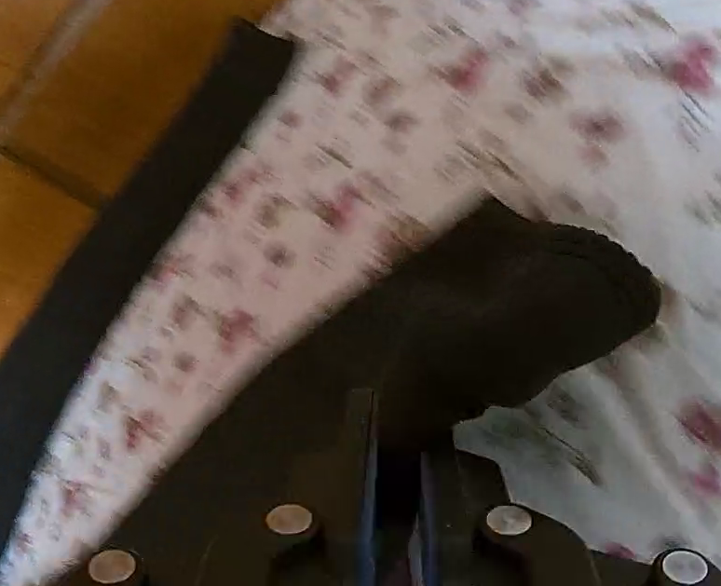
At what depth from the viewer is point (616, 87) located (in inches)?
8.34

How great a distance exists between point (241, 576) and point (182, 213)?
1.258ft

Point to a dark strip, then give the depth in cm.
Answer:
[136,255], 42.8 cm

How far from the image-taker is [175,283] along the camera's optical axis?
38.2cm

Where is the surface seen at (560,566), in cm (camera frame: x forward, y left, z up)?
(6.9, -2.7, -3.8)

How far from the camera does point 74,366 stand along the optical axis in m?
0.429

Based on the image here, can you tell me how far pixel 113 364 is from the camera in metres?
0.402

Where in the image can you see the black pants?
[490,313]

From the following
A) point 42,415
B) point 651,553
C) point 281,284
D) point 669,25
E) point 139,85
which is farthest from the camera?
point 139,85

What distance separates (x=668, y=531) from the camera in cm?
14.2

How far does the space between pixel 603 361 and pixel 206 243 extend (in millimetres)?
274

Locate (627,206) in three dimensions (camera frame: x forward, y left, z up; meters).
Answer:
(0.190, -0.097, 0.030)

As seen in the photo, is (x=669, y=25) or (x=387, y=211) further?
(x=387, y=211)

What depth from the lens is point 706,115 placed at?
0.178 m

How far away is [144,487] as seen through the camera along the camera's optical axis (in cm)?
28.4

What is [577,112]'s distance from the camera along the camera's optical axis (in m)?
0.221

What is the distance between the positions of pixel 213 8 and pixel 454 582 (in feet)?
1.855

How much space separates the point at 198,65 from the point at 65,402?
1.154ft

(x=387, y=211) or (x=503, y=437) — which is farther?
(x=387, y=211)
